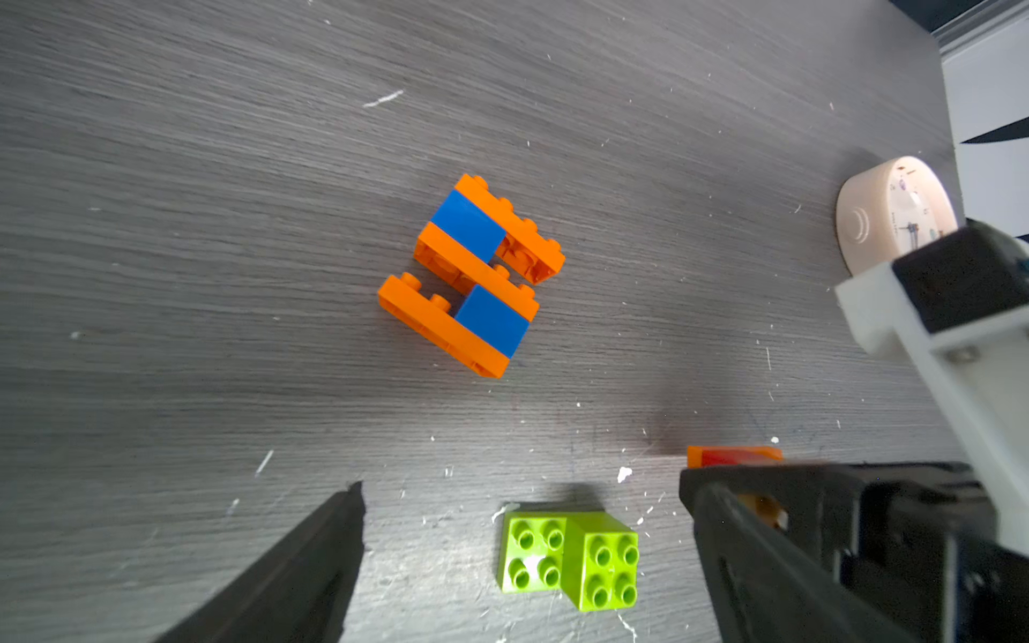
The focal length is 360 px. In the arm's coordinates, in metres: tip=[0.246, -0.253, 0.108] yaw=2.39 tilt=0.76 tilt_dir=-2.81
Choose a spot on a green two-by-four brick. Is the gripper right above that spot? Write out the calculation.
Green two-by-four brick: at (569, 552)
Where the gripper would land: (445, 453)
Error right in the picture ~ 0.061 m
Error up in the picture ~ -0.046 m
Picture right, in the arm's axes = (cos(yaw), sin(yaw)) = (cos(2.39), sin(2.39)) = (-0.731, 0.683)
Picture up, in the arm's axes = (-sin(yaw), cos(yaw)) = (-0.683, -0.731)
Move = error right * picture right + error up * picture up = 0.061 * (-0.731, 0.683) + (-0.046) * (-0.683, -0.731) = (-0.013, 0.075) m
New position = tip + move = (0.246, -0.253) + (-0.013, 0.075) = (0.233, -0.178) m
Distance to move = sqrt((-0.013)**2 + 0.075**2) = 0.076 m
Lined up (within 0.02 m)? 0.076 >= 0.02, so no
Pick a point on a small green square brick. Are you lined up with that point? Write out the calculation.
Small green square brick: at (534, 530)
Where the gripper would land: (445, 453)
Error right in the picture ~ 0.044 m
Error up in the picture ~ -0.037 m
Picture right, in the arm's axes = (cos(yaw), sin(yaw)) = (cos(2.39), sin(2.39)) = (-0.731, 0.683)
Picture up, in the arm's axes = (-sin(yaw), cos(yaw)) = (-0.683, -0.731)
Move = error right * picture right + error up * picture up = 0.044 * (-0.731, 0.683) + (-0.037) * (-0.683, -0.731) = (-0.007, 0.057) m
New position = tip + move = (0.246, -0.253) + (-0.007, 0.057) = (0.239, -0.196) m
Distance to move = sqrt((-0.007)**2 + 0.057**2) = 0.057 m
Lined up (within 0.02 m)? 0.057 >= 0.02, so no
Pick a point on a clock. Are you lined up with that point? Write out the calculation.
Clock: at (895, 212)
Where the gripper would land: (445, 453)
Error right in the picture ~ 0.394 m
Error up in the picture ~ 0.173 m
Picture right, in the arm's axes = (cos(yaw), sin(yaw)) = (cos(2.39), sin(2.39)) = (-0.731, 0.683)
Picture up, in the arm's axes = (-sin(yaw), cos(yaw)) = (-0.683, -0.731)
Move = error right * picture right + error up * picture up = 0.394 * (-0.731, 0.683) + 0.173 * (-0.683, -0.731) = (-0.406, 0.143) m
New position = tip + move = (0.246, -0.253) + (-0.406, 0.143) = (-0.160, -0.110) m
Distance to move = sqrt((-0.406)**2 + 0.143**2) = 0.430 m
Lined up (within 0.02 m)? 0.430 >= 0.02, so no
